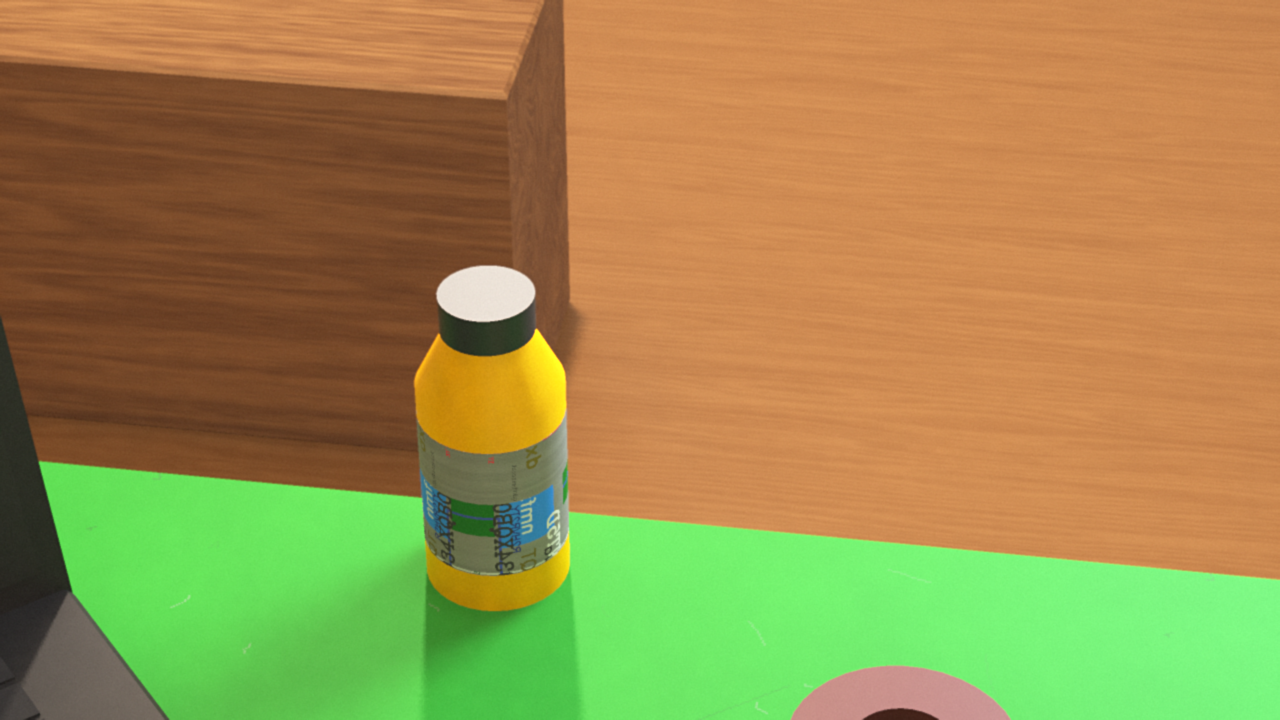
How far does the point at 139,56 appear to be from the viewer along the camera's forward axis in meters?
2.18

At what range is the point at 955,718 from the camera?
0.77m

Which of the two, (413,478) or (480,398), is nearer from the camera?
(480,398)

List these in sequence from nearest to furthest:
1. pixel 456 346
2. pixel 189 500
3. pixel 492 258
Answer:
pixel 456 346 → pixel 189 500 → pixel 492 258

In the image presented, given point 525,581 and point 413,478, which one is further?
point 413,478

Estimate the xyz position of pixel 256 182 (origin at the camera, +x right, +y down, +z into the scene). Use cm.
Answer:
(-32.7, -15.1, 221.1)

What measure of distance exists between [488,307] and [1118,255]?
1911 mm

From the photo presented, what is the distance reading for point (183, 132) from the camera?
219.3 cm

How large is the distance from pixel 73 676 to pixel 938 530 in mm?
1539

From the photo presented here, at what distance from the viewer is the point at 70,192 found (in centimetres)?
224.7

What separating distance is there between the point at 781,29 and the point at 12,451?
226.4cm

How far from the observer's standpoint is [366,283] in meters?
2.26

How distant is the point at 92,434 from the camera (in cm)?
238.5

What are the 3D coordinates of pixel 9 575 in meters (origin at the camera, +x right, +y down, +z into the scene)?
(-0.198, 0.068, 0.815)

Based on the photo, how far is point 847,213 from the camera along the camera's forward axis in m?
2.68

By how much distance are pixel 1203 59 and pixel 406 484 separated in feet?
3.75

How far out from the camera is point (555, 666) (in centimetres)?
81.5
